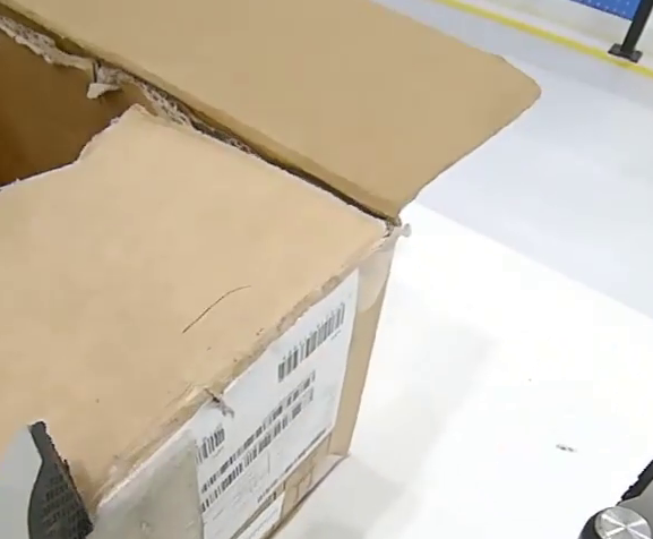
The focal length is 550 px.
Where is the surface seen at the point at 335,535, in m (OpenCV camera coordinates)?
(-0.001, 0.147, 0.280)

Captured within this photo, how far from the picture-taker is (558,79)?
2.202m

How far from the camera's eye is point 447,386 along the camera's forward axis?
0.353m

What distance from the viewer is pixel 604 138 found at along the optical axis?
1.918 meters

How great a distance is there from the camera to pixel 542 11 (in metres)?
2.601

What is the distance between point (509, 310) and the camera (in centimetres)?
40.5

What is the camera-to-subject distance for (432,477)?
305 millimetres

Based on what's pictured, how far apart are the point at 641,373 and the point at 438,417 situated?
16.3 cm

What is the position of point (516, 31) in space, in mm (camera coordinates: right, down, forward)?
(794, -1018, 2512)

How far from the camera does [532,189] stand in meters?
1.672

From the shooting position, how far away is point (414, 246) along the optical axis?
452 millimetres

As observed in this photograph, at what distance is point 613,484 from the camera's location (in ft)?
0.998

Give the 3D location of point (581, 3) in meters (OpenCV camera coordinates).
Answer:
(1.079, -1.147, 2.498)

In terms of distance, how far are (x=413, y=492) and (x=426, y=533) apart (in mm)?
26

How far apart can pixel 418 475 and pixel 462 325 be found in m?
0.127
